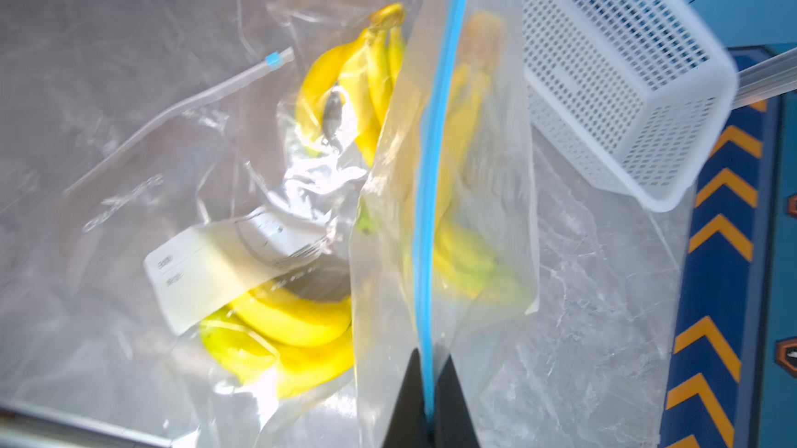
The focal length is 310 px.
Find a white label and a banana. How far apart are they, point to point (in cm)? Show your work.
White label: pixel (219, 258), depth ≈ 26.5 cm
Banana: pixel (249, 356), depth ≈ 25.5 cm
Difference in the image plane ≈ 8.0 cm
Depth difference = 26.5 - 25.5 = 1.0 cm
Straight-line distance = sqrt(difference in the image plane^2 + depth difference^2) = sqrt(8.0^2 + 1.0^2) = 8.1 cm
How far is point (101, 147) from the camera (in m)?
0.326
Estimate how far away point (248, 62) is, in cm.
37.3
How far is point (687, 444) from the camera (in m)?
0.465
